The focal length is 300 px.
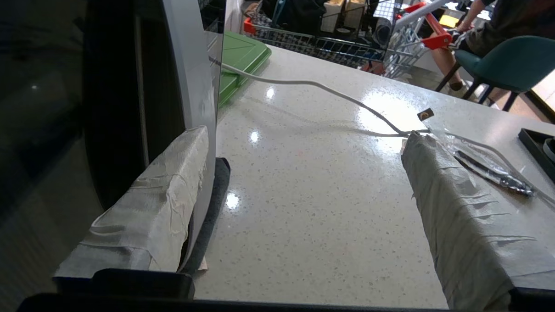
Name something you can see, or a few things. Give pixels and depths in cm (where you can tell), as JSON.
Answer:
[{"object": "white cable", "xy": [327, 89]}, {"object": "cluttered cart", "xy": [331, 29], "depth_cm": 108.1}, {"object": "utensil", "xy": [486, 162], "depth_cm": 51.6}, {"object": "green board", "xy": [239, 61], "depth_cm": 56.6}, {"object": "seated person", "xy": [510, 33], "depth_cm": 161.8}, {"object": "door", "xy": [50, 102]}]

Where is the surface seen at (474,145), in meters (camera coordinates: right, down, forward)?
(0.376, -0.020, 0.560)

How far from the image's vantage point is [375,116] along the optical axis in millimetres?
561

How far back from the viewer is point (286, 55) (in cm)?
67.3

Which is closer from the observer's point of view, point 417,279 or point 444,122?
point 417,279

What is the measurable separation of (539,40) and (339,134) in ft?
5.70

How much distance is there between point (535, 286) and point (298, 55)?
2.220ft

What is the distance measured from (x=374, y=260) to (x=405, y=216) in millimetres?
94

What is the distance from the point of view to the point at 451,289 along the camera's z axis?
0.09m

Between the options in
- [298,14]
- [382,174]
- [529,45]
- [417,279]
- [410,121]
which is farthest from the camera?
[529,45]

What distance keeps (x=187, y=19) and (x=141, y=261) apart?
0.08 m

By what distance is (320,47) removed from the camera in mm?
1098

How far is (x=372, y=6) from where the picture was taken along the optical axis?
3.437ft

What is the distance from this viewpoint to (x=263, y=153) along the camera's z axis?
0.43 metres

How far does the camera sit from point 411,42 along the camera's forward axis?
3.531 ft

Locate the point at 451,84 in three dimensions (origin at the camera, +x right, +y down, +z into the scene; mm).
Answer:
(1242, -511, 2096)

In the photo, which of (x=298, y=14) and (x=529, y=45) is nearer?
(x=298, y=14)

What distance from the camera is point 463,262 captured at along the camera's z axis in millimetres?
81
